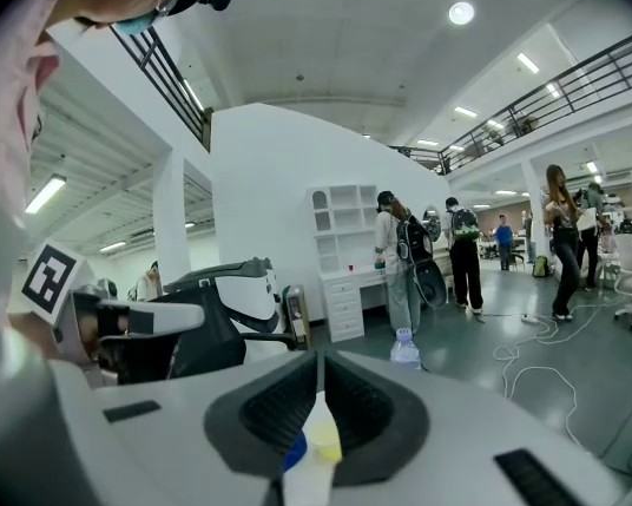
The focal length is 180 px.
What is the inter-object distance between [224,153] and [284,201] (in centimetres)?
115.8

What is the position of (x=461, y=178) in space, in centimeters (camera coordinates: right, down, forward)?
(370.5, -196.0, 359.4)

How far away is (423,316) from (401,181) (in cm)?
201.0

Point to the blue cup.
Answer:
[294, 448]

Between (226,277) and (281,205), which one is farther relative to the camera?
(281,205)

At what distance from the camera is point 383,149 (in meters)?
2.494

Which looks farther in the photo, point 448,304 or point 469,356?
point 448,304

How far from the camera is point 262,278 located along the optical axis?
3.849ft

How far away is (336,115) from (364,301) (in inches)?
240.03

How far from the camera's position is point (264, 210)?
7.391 ft

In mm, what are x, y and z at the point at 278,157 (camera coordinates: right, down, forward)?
(-518, -1329, 2294)

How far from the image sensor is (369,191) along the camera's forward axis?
90.33 inches

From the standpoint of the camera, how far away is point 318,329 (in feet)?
7.406

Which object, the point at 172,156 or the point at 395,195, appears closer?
the point at 172,156

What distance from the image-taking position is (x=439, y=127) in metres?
5.041

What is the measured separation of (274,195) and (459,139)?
5309mm

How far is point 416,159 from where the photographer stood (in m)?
4.339

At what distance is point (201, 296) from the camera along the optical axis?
85.4 cm
